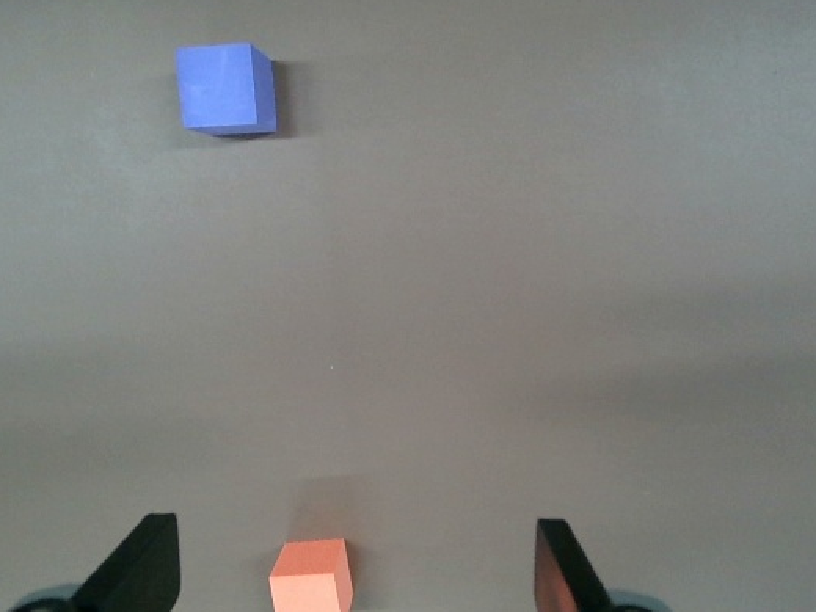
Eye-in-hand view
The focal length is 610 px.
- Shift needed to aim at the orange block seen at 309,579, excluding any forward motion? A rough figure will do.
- Left 7cm, down 23cm.
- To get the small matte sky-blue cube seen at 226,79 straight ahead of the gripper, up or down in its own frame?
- Up.
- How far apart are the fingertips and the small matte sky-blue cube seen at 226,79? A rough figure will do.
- 40cm.
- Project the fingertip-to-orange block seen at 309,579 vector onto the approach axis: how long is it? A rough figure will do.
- 36cm.
